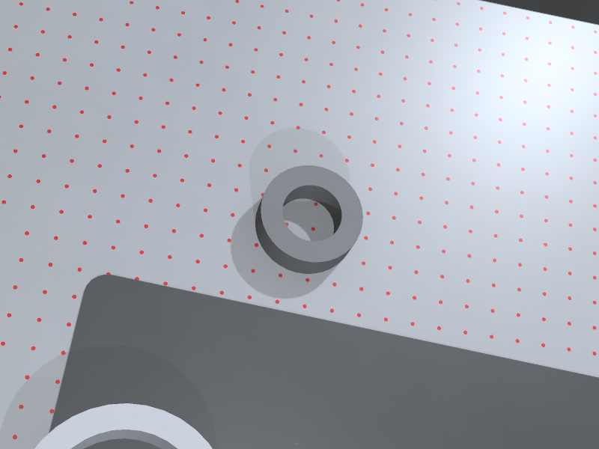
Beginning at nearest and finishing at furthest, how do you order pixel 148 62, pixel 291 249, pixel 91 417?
pixel 91 417 → pixel 291 249 → pixel 148 62

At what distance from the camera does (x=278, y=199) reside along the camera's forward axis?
0.578m

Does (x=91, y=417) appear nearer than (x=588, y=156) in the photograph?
Yes

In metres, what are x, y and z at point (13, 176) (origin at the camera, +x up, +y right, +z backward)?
(0.025, -0.150, -0.575)

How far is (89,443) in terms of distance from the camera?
525 mm

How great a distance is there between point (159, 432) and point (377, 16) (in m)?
0.284

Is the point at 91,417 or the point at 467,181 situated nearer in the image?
the point at 91,417

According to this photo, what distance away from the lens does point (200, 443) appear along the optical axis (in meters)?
0.519

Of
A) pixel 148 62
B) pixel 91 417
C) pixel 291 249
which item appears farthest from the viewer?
pixel 148 62

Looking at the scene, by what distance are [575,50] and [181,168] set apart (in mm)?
257

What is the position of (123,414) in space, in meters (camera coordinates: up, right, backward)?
(-0.089, -0.083, -0.517)

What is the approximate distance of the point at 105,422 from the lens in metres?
0.514

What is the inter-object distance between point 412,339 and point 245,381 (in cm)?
9.3

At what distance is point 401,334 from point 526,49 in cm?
20.2

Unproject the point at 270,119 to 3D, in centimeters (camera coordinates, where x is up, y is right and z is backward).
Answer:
(5.9, -1.6, -61.6)

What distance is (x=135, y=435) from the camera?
52.7cm

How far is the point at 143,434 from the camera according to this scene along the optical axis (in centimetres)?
52.2

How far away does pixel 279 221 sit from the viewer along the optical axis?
1.883 ft

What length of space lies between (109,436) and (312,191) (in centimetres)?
16.8

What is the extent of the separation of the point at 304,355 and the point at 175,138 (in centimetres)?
13.9

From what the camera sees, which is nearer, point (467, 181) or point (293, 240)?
point (293, 240)

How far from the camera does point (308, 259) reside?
56.9cm

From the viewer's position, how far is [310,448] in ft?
1.813
